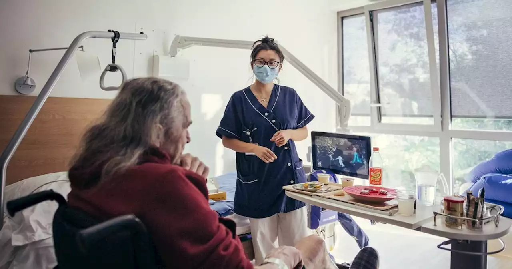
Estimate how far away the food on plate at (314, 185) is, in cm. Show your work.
Edges: (303, 185), (323, 185)
Real size: about 9.6 cm
Size in the image = 323 - 303 = 20 px
Focal length: about 370 px
Depth = focal length * real size / size in the image = 370 * 9.6 / 20 = 177.6 cm
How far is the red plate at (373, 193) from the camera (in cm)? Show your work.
Edges: (343, 190), (397, 195)
Real size: about 21.7 cm
Size in the image = sqrt((397 - 343)^2 + (195 - 190)^2) = 54 px
Depth = focal length * real size / size in the image = 370 * 21.7 / 54 = 148.7 cm
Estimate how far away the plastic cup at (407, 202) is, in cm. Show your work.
Edges: (406, 190), (406, 216)
Real size: about 9.5 cm
Size in the image = 216 - 190 = 26 px
Depth = focal length * real size / size in the image = 370 * 9.5 / 26 = 135.2 cm
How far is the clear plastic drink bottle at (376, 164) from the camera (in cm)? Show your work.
Edges: (375, 146), (375, 185)
Real size: about 18.0 cm
Size in the image = 185 - 146 = 39 px
Depth = focal length * real size / size in the image = 370 * 18.0 / 39 = 170.8 cm
